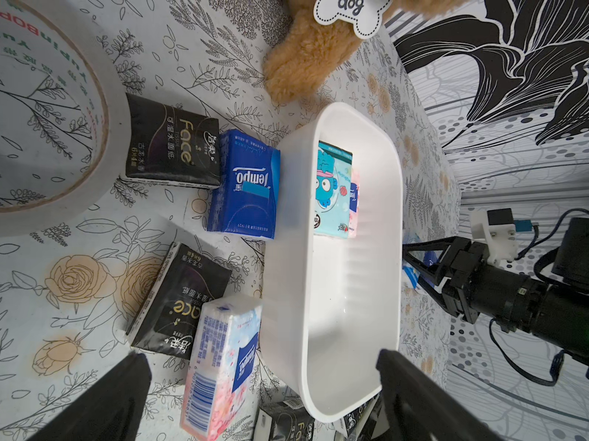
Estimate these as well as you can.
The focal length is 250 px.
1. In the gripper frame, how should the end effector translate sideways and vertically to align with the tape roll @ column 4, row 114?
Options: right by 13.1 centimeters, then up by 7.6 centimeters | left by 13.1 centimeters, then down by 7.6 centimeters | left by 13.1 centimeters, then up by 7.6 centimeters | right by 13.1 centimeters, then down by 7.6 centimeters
left by 13.1 centimeters, then up by 7.6 centimeters
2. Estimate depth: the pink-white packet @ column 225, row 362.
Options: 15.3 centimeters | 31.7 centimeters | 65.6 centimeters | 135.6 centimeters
15.3 centimeters
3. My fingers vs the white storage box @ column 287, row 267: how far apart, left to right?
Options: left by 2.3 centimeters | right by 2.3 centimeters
right by 2.3 centimeters
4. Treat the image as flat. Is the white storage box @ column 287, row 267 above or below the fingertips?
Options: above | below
above
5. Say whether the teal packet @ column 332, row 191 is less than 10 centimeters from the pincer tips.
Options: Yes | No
No
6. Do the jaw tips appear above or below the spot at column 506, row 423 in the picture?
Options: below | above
above
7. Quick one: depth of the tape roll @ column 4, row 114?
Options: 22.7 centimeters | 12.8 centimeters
12.8 centimeters
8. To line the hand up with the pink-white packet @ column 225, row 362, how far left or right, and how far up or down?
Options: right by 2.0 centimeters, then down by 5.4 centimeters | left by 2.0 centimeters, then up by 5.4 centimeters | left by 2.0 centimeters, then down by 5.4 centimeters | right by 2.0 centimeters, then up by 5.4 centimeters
left by 2.0 centimeters, then down by 5.4 centimeters
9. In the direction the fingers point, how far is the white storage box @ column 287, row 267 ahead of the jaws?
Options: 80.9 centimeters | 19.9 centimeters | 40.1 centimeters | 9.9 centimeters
9.9 centimeters
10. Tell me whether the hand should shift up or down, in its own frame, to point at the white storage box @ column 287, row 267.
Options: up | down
down
